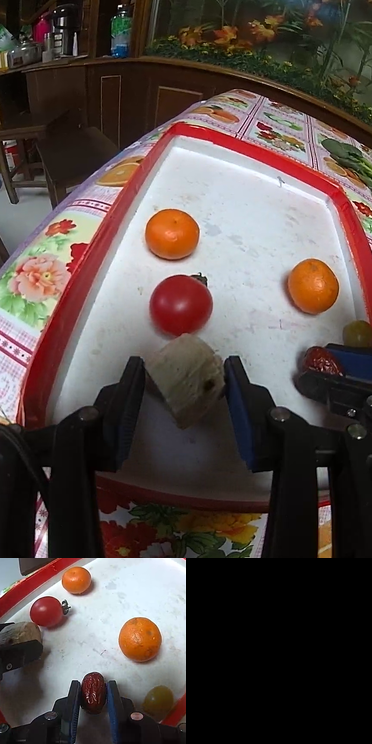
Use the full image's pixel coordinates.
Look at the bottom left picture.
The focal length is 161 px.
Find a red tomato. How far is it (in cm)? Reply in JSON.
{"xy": [46, 611], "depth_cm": 14.6}
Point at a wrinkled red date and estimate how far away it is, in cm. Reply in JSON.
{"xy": [93, 695], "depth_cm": 11.0}
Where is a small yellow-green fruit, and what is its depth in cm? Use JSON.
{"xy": [158, 700], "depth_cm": 10.7}
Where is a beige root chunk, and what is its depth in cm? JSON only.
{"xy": [18, 633], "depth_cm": 12.6}
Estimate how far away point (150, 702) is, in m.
0.109
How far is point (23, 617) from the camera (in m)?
0.180
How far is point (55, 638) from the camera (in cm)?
16.0
